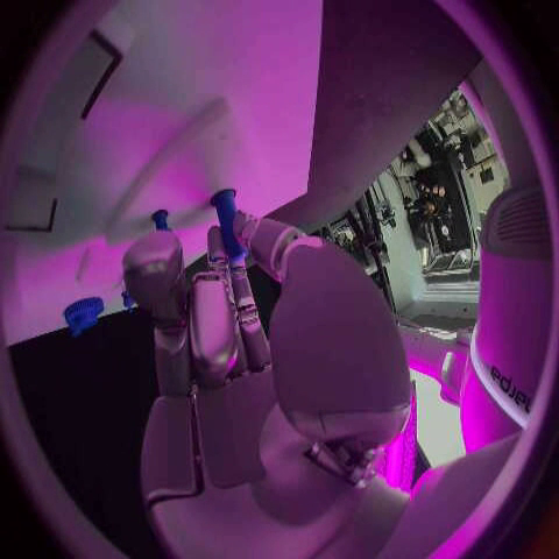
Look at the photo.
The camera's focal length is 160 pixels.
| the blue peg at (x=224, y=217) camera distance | 109 mm. |
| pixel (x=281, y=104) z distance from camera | 66 mm. |
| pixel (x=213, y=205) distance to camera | 121 mm. |
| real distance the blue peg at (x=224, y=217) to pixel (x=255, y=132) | 53 mm. |
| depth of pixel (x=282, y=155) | 111 mm. |
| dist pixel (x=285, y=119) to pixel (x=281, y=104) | 12 mm. |
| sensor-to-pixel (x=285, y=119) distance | 78 mm. |
